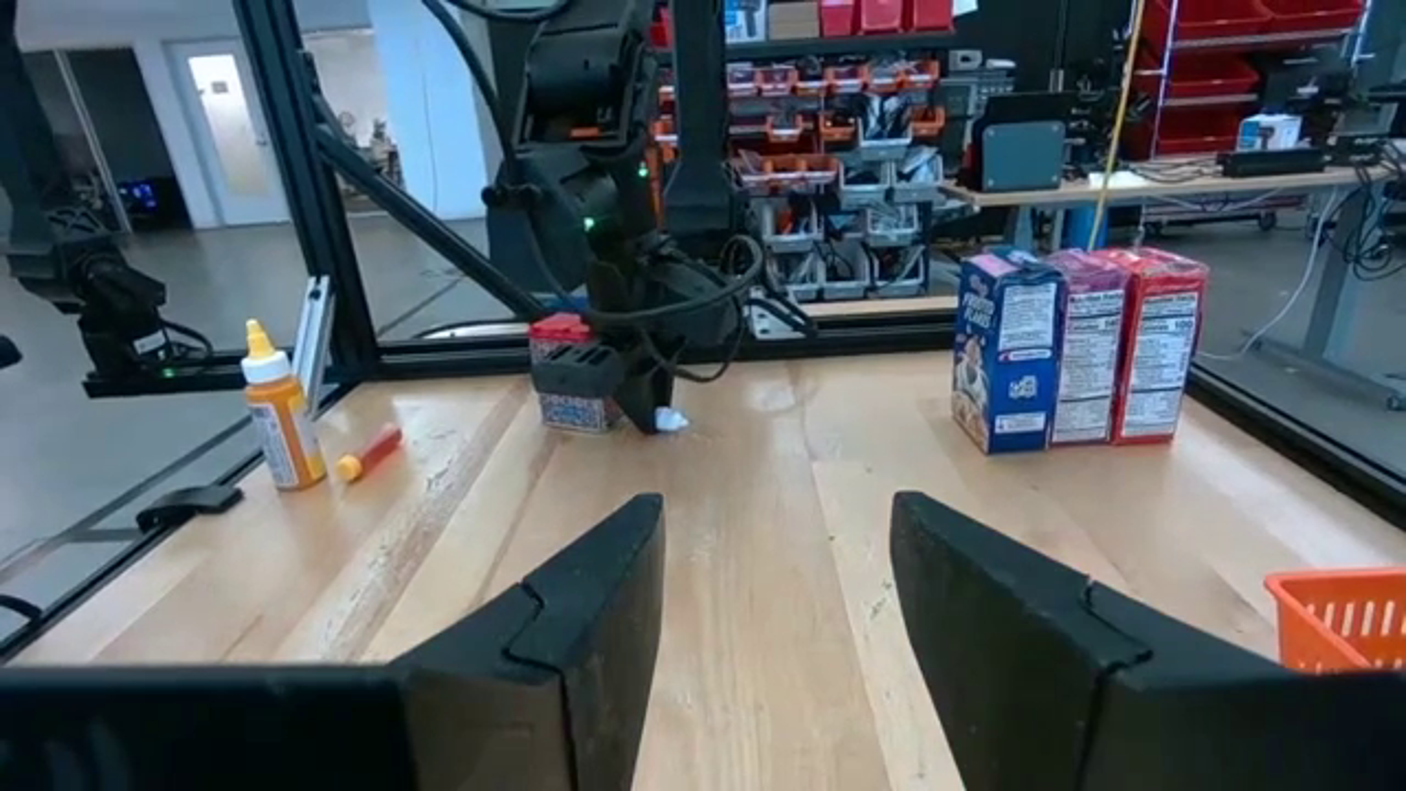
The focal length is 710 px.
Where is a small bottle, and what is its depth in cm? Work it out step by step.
Location: (275, 396)
Edge pixels: (253, 321), (301, 488)
Size in the image = √((301 − 253)² + (488 − 321)²) = 174 px
True size ≈ 11.9 cm
Depth = focal length × true size / size in the image = 710 × 11.9 / 174 = 48.6 cm
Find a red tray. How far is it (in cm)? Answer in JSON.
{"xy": [1209, 75], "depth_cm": 419.4}
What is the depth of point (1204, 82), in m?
4.170
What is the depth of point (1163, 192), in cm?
203.3
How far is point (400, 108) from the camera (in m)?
4.952
